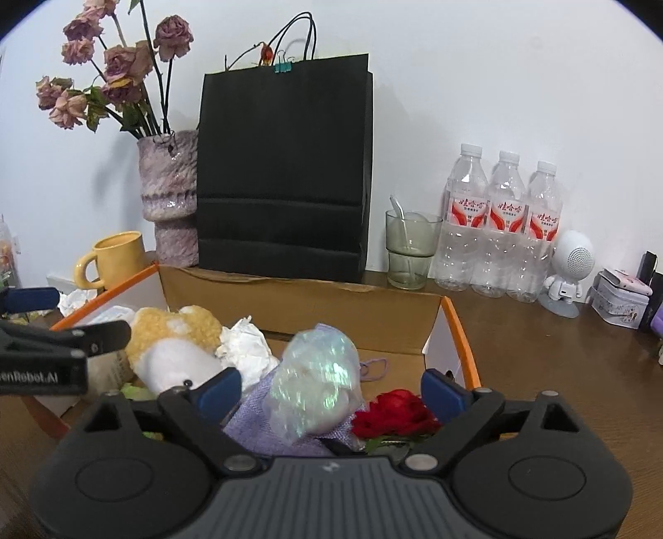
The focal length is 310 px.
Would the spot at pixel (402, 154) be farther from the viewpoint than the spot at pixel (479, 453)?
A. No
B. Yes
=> B
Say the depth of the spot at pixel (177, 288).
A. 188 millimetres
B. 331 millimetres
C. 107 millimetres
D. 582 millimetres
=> B
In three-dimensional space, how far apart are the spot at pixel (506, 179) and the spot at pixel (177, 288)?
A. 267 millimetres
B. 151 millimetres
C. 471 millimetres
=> C
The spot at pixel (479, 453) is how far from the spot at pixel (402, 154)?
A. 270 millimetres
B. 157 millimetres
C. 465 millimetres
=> C
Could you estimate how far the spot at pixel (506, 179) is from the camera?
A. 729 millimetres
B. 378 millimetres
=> B
